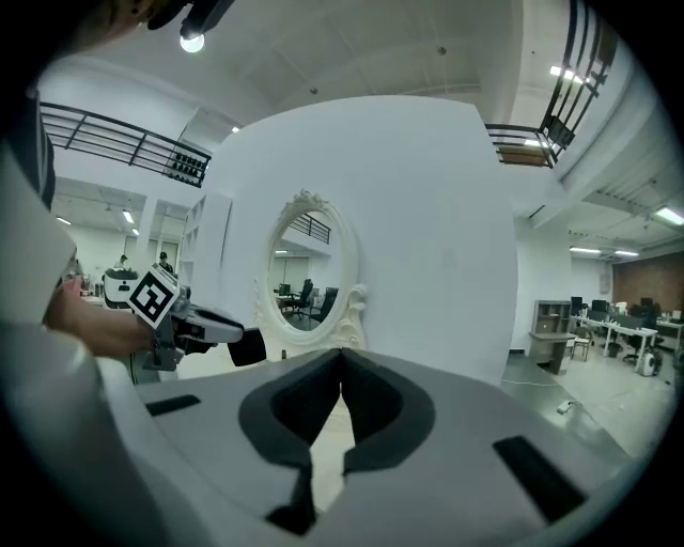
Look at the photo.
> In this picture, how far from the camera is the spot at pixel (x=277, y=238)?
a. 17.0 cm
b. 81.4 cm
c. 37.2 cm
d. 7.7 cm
b.
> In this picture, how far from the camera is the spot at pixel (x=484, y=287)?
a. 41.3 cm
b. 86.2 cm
a.
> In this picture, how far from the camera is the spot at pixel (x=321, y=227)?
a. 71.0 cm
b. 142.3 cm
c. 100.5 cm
a.
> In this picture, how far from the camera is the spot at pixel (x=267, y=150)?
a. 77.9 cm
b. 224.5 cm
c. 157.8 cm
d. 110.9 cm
d.
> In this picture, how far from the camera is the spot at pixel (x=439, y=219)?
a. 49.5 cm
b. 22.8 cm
a.
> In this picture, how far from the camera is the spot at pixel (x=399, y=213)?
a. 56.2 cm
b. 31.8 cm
a.
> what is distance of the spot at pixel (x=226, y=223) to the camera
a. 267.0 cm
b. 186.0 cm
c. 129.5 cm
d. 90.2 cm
c.
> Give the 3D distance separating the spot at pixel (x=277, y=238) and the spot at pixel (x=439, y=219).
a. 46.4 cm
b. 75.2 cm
b.
